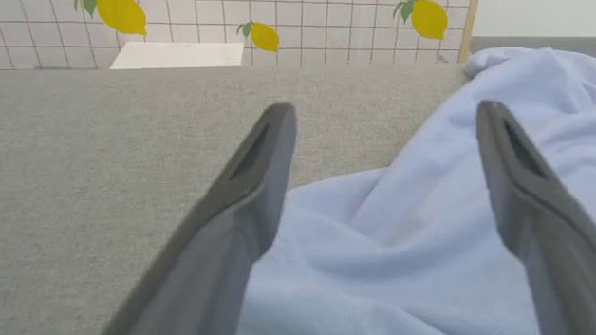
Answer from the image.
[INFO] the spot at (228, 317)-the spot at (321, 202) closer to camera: the spot at (228, 317)
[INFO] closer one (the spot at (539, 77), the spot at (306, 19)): the spot at (539, 77)
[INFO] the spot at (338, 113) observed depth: 34.9cm
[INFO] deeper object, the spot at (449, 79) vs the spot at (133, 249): the spot at (449, 79)
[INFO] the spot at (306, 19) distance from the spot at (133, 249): 71.7cm
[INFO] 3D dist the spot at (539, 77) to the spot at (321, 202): 19.8cm
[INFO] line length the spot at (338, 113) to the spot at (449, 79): 12.1cm
